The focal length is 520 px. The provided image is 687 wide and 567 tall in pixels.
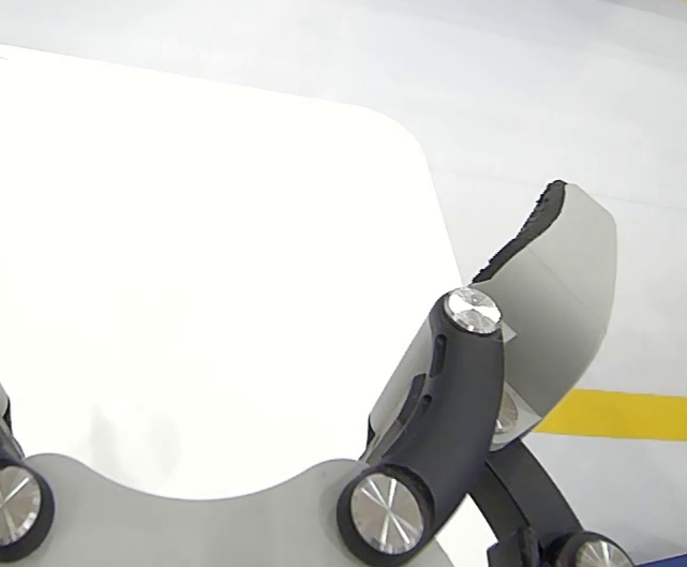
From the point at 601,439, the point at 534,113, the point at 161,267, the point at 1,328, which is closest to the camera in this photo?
the point at 1,328

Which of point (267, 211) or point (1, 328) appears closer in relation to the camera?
point (1, 328)

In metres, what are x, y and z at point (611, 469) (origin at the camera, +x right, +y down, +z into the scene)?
(0.512, 0.365, 1.229)

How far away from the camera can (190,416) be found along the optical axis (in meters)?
0.270

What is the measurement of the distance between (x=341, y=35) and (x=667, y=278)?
1155 mm

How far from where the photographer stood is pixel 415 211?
398 mm

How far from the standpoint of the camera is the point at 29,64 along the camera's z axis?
34.4 cm

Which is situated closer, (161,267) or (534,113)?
(161,267)

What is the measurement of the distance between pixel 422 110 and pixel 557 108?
1.761ft

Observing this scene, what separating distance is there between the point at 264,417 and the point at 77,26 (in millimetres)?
1467

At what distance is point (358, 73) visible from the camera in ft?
5.146

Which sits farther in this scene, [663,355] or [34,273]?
[663,355]

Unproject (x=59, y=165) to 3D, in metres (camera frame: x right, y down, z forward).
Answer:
(-0.195, -0.072, 0.312)

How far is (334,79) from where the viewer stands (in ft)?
4.981

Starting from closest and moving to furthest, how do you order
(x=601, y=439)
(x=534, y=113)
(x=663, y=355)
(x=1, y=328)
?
(x=1, y=328), (x=601, y=439), (x=663, y=355), (x=534, y=113)

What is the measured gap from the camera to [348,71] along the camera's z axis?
1.559 m

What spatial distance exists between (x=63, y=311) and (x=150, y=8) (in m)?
1.506

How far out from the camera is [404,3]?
1.893 m

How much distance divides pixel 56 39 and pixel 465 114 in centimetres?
125.4

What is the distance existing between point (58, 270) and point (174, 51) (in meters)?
1.292

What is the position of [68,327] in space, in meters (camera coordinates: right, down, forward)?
(-0.152, 0.030, 0.266)

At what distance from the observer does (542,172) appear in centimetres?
160.1

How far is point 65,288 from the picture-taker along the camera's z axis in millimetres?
275
